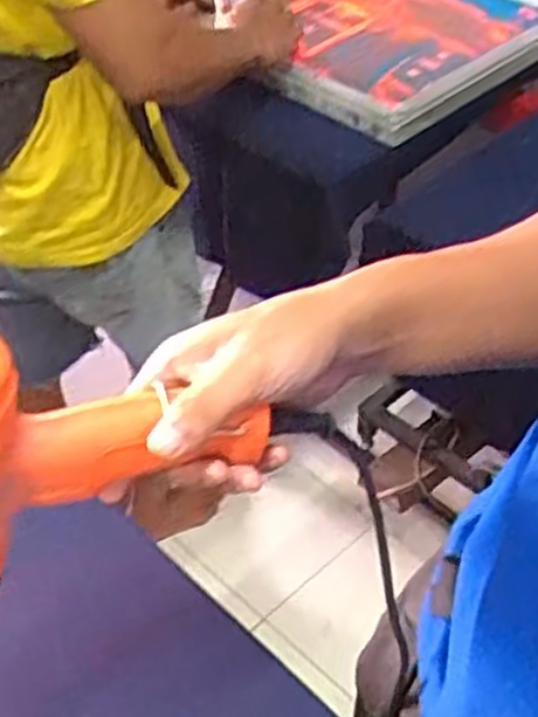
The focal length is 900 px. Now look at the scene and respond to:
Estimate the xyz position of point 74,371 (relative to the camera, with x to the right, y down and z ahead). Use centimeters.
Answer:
(-32.8, 2.3, 151.0)

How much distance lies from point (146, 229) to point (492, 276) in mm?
774

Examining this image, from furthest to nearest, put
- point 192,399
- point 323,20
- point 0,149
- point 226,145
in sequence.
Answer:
point 323,20, point 226,145, point 0,149, point 192,399

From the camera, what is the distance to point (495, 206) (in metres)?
1.264

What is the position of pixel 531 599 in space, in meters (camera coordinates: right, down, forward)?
(0.114, 0.104, 0.381)

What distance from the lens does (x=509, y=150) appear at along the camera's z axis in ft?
4.108

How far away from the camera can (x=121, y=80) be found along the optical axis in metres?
1.062

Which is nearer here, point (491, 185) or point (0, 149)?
point (0, 149)

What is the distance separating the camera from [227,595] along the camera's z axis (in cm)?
170.9

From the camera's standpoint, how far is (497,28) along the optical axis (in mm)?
1390

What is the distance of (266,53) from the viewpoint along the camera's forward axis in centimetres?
118.0

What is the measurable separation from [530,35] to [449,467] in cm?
76.7

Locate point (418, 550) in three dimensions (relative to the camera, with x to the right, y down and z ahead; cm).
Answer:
(29.4, 37.7, 173.6)

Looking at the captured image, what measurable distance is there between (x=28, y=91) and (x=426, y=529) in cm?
109.9

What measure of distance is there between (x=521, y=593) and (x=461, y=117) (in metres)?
0.957

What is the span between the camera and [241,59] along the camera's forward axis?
1.152 metres

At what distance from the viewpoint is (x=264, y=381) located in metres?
0.419

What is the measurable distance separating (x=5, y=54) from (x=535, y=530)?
35.25 inches

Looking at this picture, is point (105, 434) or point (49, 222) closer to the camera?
point (105, 434)

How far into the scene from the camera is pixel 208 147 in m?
1.204

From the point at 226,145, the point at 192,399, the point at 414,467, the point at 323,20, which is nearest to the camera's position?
the point at 192,399

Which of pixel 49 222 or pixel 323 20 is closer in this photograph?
pixel 49 222

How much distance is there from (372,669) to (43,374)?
2.892 ft
